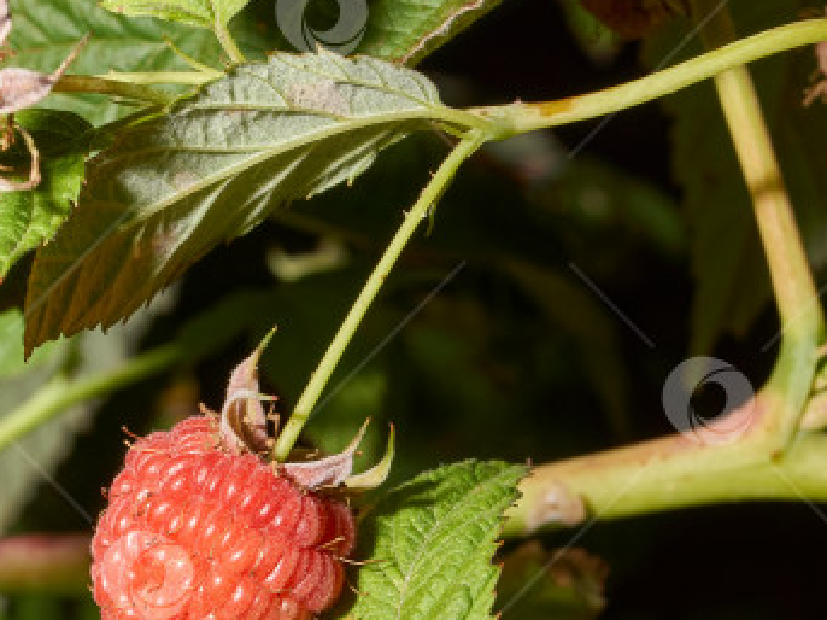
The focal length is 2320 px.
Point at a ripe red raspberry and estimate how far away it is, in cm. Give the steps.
Pixel: (215, 553)
Endpoints: (107, 507), (331, 604)
Size in the image = √((331 − 107)² + (604 − 507)²) = 244 px
Physical size ≈ 1.7 cm
Depth = focal length × physical size ÷ size in the image = 2320 × 1.7 ÷ 244 = 16.2 cm
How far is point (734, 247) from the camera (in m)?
0.23
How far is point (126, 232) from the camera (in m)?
0.16
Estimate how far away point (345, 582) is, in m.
0.17
